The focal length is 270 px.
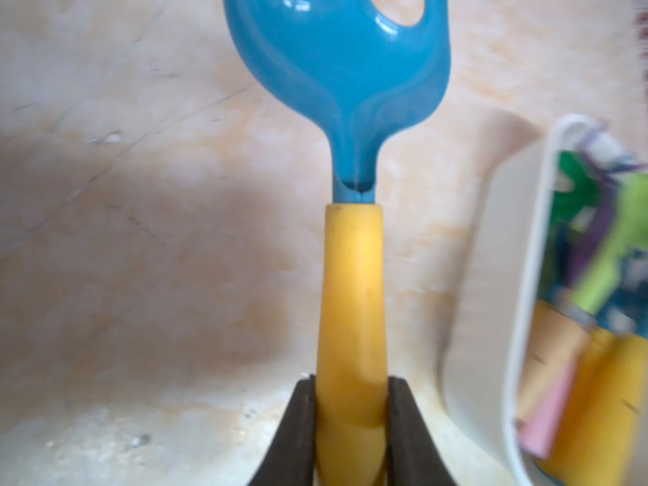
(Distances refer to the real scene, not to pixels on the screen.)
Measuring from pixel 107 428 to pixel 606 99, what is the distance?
0.580 meters

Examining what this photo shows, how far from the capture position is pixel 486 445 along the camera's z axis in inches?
5.72

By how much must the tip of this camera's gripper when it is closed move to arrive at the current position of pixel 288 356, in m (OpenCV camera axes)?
(-0.030, 0.014, 0.071)

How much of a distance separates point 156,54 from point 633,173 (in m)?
0.283

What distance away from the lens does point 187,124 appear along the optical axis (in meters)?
0.165

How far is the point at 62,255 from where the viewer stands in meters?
0.141

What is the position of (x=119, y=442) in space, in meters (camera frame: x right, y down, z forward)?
(-0.095, 0.088, 0.139)

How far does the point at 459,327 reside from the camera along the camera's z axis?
0.188 metres

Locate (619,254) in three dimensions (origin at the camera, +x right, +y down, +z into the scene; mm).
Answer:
(184, 7, 152)

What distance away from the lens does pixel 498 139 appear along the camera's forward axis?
24.8 centimetres

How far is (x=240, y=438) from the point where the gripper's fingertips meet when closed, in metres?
0.093

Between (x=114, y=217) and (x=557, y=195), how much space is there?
0.923 feet

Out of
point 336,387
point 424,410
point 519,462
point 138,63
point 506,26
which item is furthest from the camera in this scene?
point 506,26

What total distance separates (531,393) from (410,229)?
0.119 m

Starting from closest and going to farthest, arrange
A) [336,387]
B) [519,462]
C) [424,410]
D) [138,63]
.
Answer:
[336,387] → [519,462] → [138,63] → [424,410]

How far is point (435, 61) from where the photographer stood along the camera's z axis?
87 mm

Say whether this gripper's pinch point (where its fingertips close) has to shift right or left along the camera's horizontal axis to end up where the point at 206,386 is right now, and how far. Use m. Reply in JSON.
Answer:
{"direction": "left", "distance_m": 0.071}

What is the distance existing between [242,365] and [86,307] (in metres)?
0.078

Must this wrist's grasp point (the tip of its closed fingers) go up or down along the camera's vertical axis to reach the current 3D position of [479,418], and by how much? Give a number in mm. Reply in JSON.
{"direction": "down", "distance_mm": 44}

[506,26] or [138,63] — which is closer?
[138,63]

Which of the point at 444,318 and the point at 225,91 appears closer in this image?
the point at 225,91

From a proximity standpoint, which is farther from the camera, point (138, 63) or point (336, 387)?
point (138, 63)

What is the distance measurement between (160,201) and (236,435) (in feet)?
0.410

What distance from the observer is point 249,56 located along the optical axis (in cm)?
8.0

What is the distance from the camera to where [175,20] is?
0.561 feet

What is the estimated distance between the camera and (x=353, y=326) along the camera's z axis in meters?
0.074

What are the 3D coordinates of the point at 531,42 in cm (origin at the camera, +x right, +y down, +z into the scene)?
(23.8, -21.5, 28.9)
